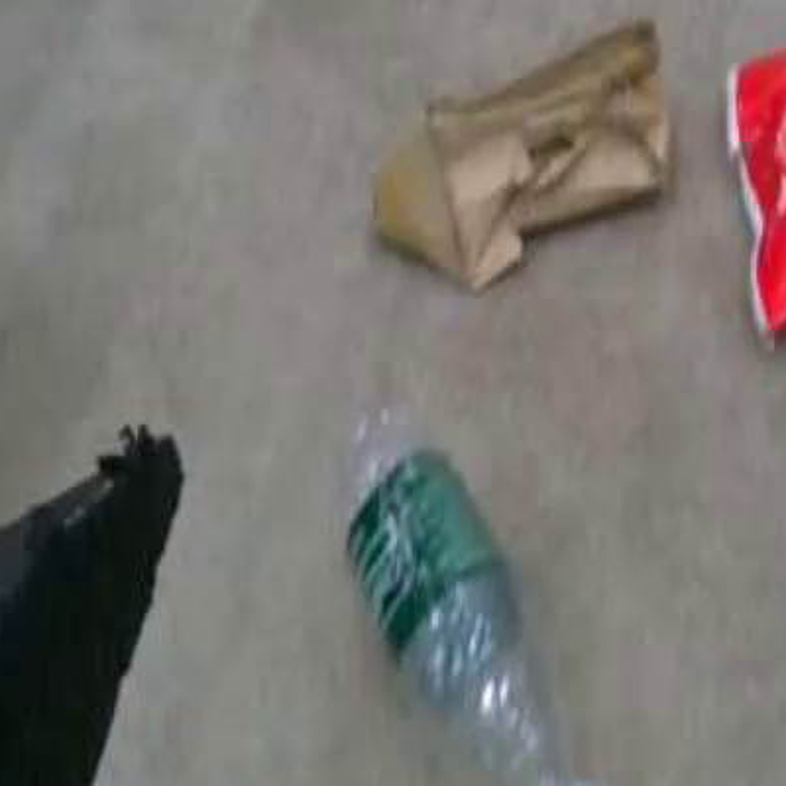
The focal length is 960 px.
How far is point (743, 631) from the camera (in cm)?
41.6
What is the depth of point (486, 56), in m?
0.664
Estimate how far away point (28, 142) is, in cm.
74.8
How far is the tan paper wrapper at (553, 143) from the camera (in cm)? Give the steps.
Real size ≈ 17.3 cm
Edge pixels: (384, 235), (660, 86)
Size in the image = sqrt((660 - 384)^2 + (235 - 86)^2) = 314 px
Depth = focal length * real size / size in the image = 960 * 17.3 / 314 = 52.9 cm
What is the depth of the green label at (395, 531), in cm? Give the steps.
Real size ≈ 5.0 cm
Edge pixels: (365, 499), (449, 588)
Size in the image = sqrt((449 - 365)^2 + (588 - 499)^2) = 122 px
Depth = focal length * real size / size in the image = 960 * 5.0 / 122 = 39.3 cm
